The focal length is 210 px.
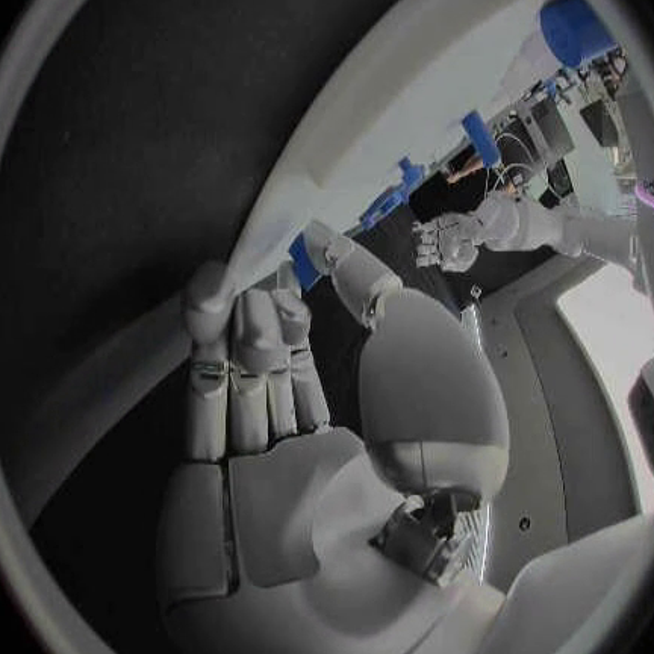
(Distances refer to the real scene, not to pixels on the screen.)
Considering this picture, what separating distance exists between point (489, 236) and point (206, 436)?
446 millimetres

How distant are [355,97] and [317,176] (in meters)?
0.026

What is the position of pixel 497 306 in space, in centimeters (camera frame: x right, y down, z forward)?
(208.2, -17.2, 196.7)

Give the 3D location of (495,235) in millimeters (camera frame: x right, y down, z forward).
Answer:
(312, -132, 283)

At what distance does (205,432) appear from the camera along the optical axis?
0.227 feet

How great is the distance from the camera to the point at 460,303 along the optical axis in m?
2.420

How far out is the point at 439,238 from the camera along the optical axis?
360 mm

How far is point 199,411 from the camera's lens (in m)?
0.069

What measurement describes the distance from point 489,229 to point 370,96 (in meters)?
0.385

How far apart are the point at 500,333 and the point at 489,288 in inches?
25.48

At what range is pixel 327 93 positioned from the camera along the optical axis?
0.047 metres

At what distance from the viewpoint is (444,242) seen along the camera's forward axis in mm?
351

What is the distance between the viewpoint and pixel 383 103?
0.146 ft

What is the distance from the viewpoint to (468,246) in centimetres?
31.8

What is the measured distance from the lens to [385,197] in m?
0.245

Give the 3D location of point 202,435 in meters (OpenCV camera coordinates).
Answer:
(-0.049, 0.035, 0.068)

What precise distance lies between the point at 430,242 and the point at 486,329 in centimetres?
230.4
